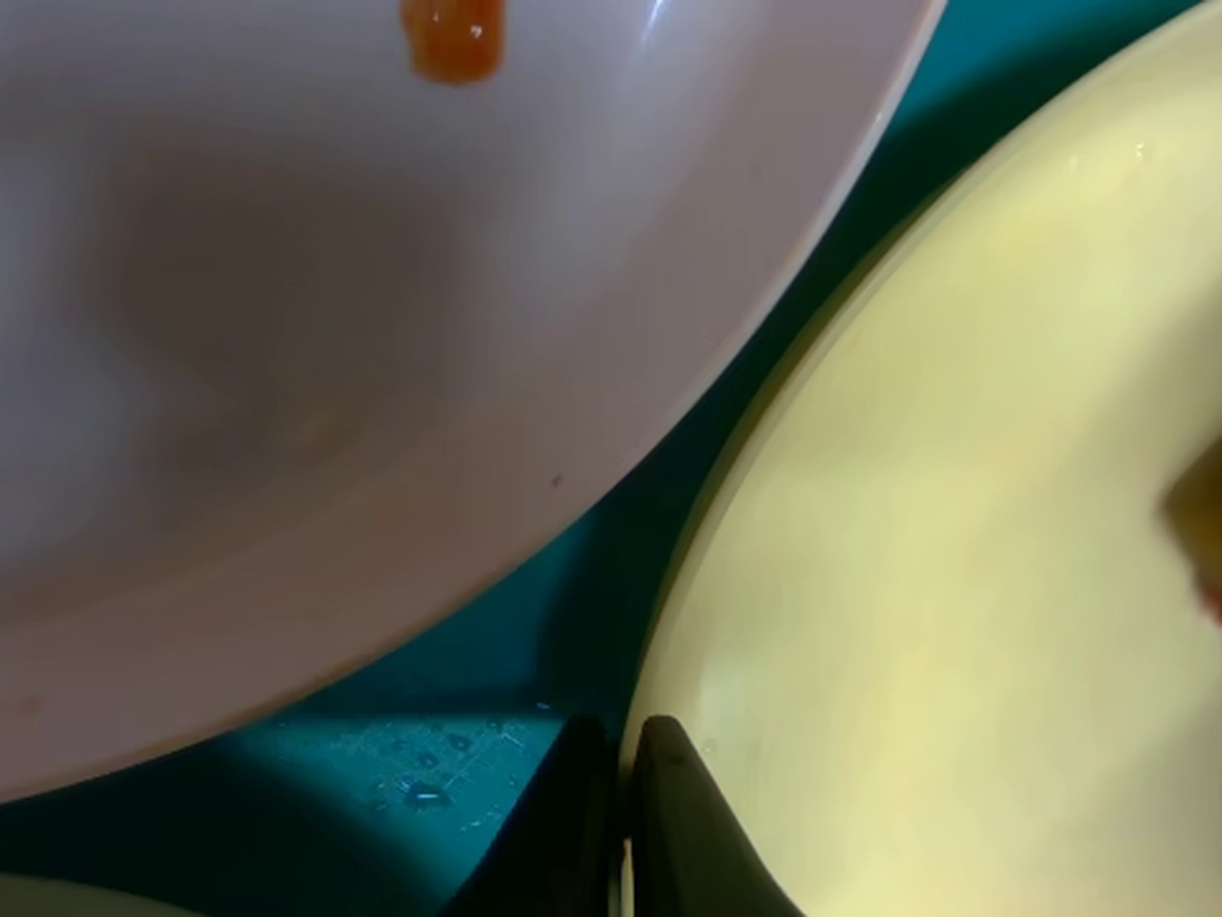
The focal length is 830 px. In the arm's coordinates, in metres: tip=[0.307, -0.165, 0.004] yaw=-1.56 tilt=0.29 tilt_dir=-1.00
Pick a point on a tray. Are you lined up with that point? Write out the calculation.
Tray: at (390, 762)
Spot straight below the gripper: (596, 706)
Error right in the picture ≈ -0.026 m
Error up in the picture ≈ -0.004 m
Picture right, in the arm's axes = (cos(yaw), sin(yaw)) = (cos(-1.56), sin(-1.56)) = (0.011, -1.000)
Picture up, in the arm's axes = (-sin(yaw), cos(yaw)) = (1.000, 0.011)
Move = error right * picture right + error up * picture up = -0.026 * (0.011, -1.000) + (-0.004) * (1.000, 0.011) = (-0.004, 0.026) m
New position = tip + move = (0.307, -0.165) + (-0.004, 0.026) = (0.303, -0.139) m
Distance to move = sqrt((-0.004)^2 + 0.026^2) = 0.026 m
Lined up (within 0.02 m)? 0.026 >= 0.02, so no
